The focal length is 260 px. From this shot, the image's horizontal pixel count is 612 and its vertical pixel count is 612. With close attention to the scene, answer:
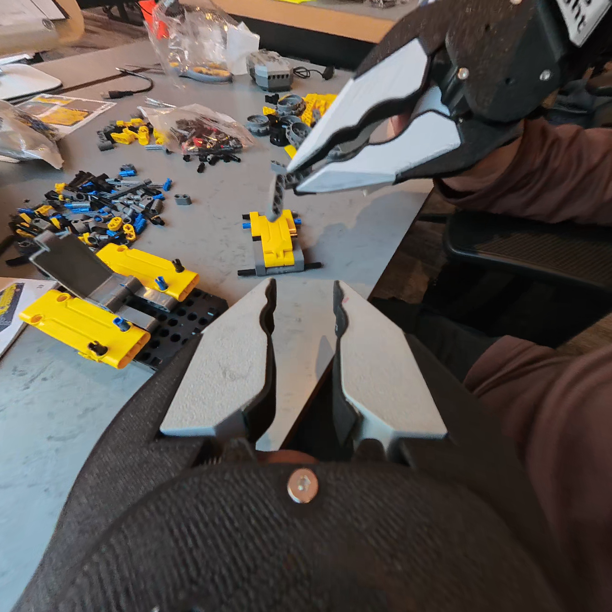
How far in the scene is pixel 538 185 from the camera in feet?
0.742

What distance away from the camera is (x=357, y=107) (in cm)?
15.6

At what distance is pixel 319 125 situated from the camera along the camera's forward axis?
0.162 meters

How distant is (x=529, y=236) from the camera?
253 millimetres

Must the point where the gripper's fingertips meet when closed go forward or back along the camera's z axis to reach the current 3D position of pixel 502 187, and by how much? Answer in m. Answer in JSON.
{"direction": "forward", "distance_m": 0.076}

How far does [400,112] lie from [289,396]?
0.634 feet

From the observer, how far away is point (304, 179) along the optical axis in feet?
0.550

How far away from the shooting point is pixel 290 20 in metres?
0.531

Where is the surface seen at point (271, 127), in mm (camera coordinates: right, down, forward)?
(-45, -231, 332)

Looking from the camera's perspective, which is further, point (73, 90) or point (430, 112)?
point (73, 90)

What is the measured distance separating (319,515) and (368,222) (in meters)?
0.254

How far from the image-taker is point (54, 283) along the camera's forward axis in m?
0.198

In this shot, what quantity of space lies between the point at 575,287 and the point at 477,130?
18.2cm

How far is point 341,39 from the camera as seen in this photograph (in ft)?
1.723

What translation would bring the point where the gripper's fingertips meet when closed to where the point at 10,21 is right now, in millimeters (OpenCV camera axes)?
(-386, -357, 184)

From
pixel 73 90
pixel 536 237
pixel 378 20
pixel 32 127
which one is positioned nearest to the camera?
pixel 536 237

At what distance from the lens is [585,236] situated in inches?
10.03

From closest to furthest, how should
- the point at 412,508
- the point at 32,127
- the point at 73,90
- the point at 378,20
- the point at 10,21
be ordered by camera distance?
the point at 412,508 → the point at 32,127 → the point at 10,21 → the point at 73,90 → the point at 378,20

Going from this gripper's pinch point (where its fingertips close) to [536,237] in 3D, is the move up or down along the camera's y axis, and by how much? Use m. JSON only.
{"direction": "up", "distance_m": 0.052}

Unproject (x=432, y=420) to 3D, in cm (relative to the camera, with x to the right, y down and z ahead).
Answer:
(3.2, 2.9, 6.5)

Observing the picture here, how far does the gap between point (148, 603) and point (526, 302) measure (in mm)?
810

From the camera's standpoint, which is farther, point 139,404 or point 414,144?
point 414,144

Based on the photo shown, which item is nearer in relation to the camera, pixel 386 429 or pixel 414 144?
pixel 386 429

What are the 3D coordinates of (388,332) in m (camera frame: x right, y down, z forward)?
(0.030, 0.010, 0.094)

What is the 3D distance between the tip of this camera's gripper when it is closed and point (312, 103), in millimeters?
378

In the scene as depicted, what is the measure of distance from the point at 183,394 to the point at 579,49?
0.810 feet

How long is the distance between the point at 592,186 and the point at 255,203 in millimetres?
305
